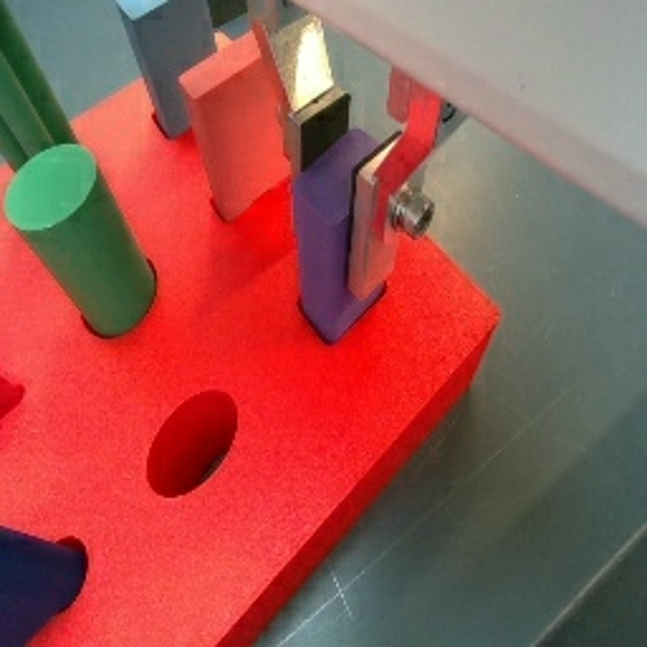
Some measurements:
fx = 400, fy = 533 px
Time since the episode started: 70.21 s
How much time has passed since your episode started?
70.21 s have passed since the episode started.
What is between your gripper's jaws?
A purple rectangular peg is between my gripper's jaws.
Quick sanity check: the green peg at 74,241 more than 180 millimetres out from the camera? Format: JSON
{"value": false}
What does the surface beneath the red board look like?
It is a smooth, dark grey surface with a few thin light lines on it.
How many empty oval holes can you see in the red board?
I can see one empty oval hole.
